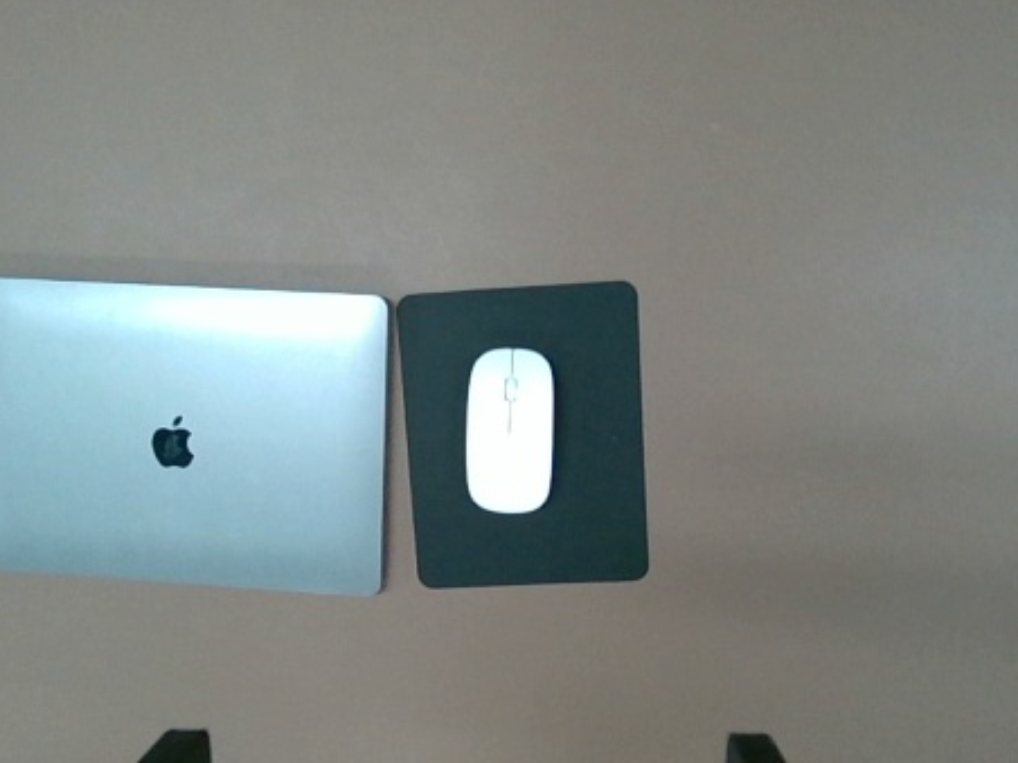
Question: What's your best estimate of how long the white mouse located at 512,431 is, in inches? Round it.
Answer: It's 4 in long.

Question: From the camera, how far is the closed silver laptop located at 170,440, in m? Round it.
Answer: About 0.61 m from the camera.

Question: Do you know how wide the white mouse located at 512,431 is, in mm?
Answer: 57 mm

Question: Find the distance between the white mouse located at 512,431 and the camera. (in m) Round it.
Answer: It's 0.58 m away.

